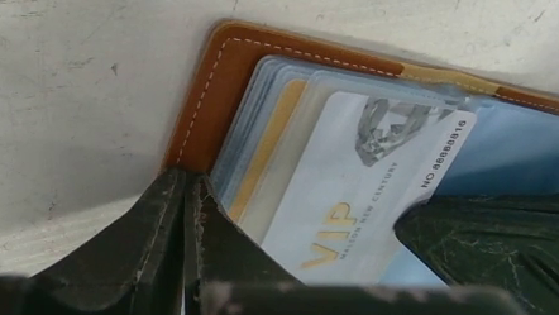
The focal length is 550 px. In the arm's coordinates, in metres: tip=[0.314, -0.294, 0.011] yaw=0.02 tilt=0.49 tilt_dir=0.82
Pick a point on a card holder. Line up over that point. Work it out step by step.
Card holder: pixel (200, 99)
Where the gripper would land: (179, 170)
Error right in the picture ≈ 0.005 m
Error up in the picture ≈ 0.023 m
Picture right, in the arm's axes = (cos(yaw), sin(yaw)) = (cos(0.02), sin(0.02)) = (1.000, 0.020)
Picture up, in the arm's axes = (-sin(yaw), cos(yaw)) = (-0.020, 1.000)
Move = error right × picture right + error up × picture up = 0.005 × (1.000, 0.020) + 0.023 × (-0.020, 1.000) = (0.005, 0.023) m
Goal = tip + move = (0.314, -0.294) + (0.005, 0.023) = (0.319, -0.271) m
Length of the move = √(0.005² + 0.023²) = 0.024 m
Lined up already (within 0.02 m)? 0.024 ≥ 0.02, so no
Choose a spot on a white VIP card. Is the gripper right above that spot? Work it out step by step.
White VIP card: pixel (367, 175)
Where the gripper would land: (179, 170)
Error right in the picture ≈ 0.055 m
Error up in the picture ≈ -0.008 m
Picture right, in the arm's axes = (cos(yaw), sin(yaw)) = (cos(0.02), sin(0.02)) = (1.000, 0.020)
Picture up, in the arm's axes = (-sin(yaw), cos(yaw)) = (-0.020, 1.000)
Move = error right × picture right + error up × picture up = 0.055 × (1.000, 0.020) + (-0.008) × (-0.020, 1.000) = (0.055, -0.007) m
Goal = tip + move = (0.314, -0.294) + (0.055, -0.007) = (0.369, -0.301) m
Length of the move = √(0.055² + (-0.007)²) = 0.055 m
Lined up (within 0.02 m)? 0.055 ≥ 0.02, so no
